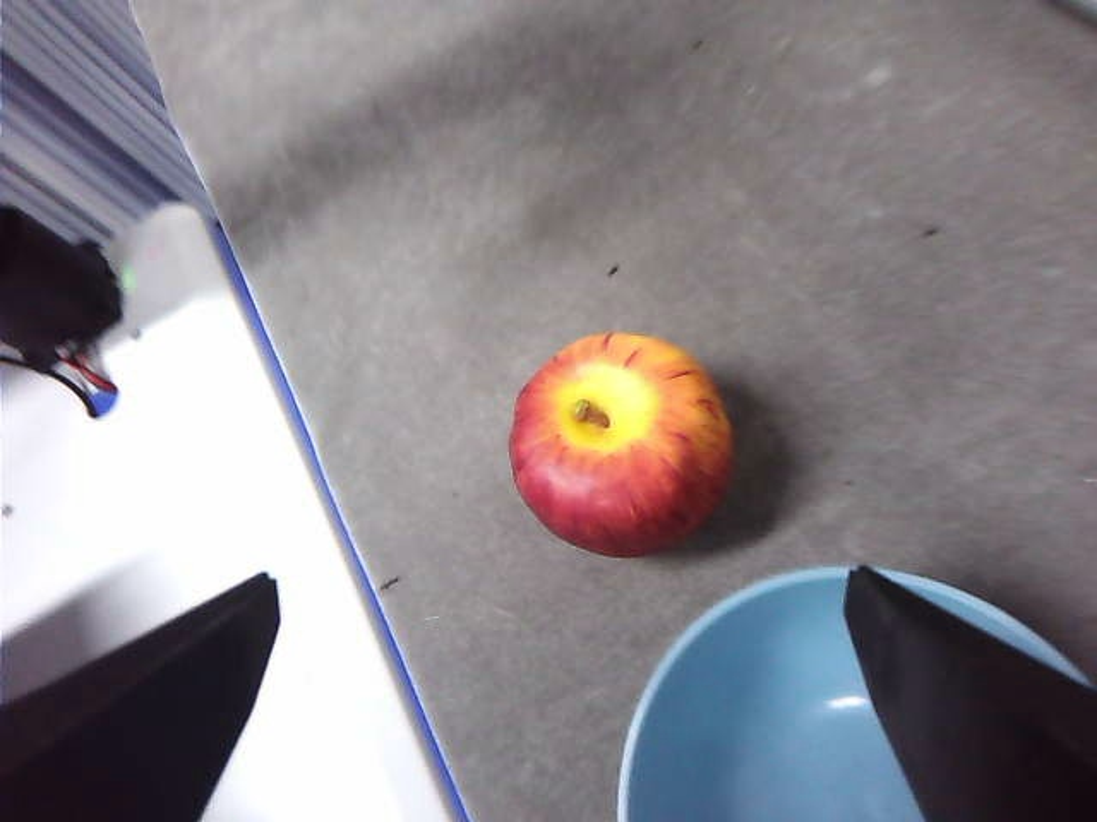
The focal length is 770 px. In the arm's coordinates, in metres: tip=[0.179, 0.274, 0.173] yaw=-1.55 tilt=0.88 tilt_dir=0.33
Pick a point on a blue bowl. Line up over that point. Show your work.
Blue bowl: pixel (755, 720)
Where the gripper would land: (698, 676)
Gap right in the picture: about 0.011 m
Gap up in the picture: about -0.009 m
Picture right, in the arm's axes = (cos(yaw), sin(yaw)) = (cos(-1.55), sin(-1.55)) = (0.021, -1.000)
Picture up, in the arm's axes = (-sin(yaw), cos(yaw)) = (1.000, 0.021)
Move = gap right * picture right + gap up * picture up = 0.011 * (0.021, -1.000) + (-0.009) * (1.000, 0.021) = (-0.009, -0.011) m
Goal = tip + move = (0.179, 0.274) + (-0.009, -0.011) = (0.170, 0.263) m
Length of the move = sqrt((-0.009)^2 + (-0.011)^2) = 0.014 m
Lined up before moving (within 0.02 m)? 0.014 < 0.02, so yes
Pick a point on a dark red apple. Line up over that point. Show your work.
Dark red apple: pixel (621, 442)
Where the gripper would land: (698, 676)
Gap right in the picture: about -0.016 m
Gap up in the picture: about 0.065 m
Picture right, in the arm's axes = (cos(yaw), sin(yaw)) = (cos(-1.55), sin(-1.55)) = (0.021, -1.000)
Picture up, in the arm's axes = (-sin(yaw), cos(yaw)) = (1.000, 0.021)
Move = gap right * picture right + gap up * picture up = -0.016 * (0.021, -1.000) + 0.065 * (1.000, 0.021) = (0.065, 0.017) m
Goal = tip + move = (0.179, 0.274) + (0.065, 0.017) = (0.244, 0.291) m
Length of the move = sqrt(0.065^2 + 0.017^2) = 0.067 m
Lined up before moving (within 0.02 m)? 0.067 >= 0.02, so no
